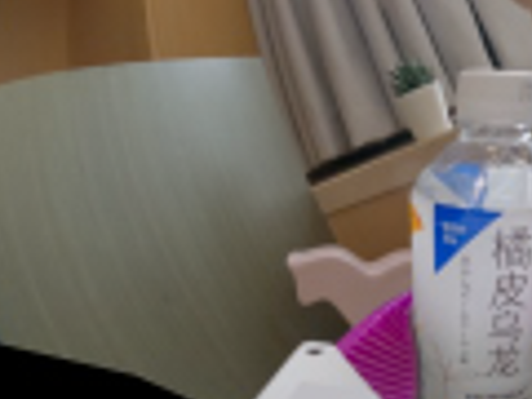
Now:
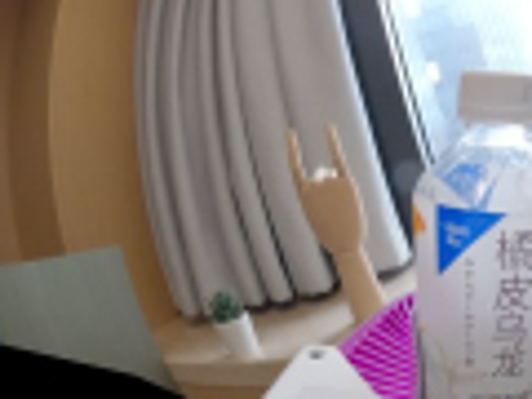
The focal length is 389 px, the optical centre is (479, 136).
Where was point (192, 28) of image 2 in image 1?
out of view
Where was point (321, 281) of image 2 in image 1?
hidden
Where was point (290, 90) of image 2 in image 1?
out of view
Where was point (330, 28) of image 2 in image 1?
out of view
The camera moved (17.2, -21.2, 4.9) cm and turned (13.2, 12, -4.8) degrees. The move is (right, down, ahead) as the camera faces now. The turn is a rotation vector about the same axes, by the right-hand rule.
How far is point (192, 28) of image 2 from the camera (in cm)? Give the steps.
Same point in image 1: out of view, so can't triangulate
Estimated depth ≈ 71.2 cm
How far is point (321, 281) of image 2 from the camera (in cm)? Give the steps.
Same point in image 1: hidden, so can't triangulate
Estimated depth ≈ 65.0 cm
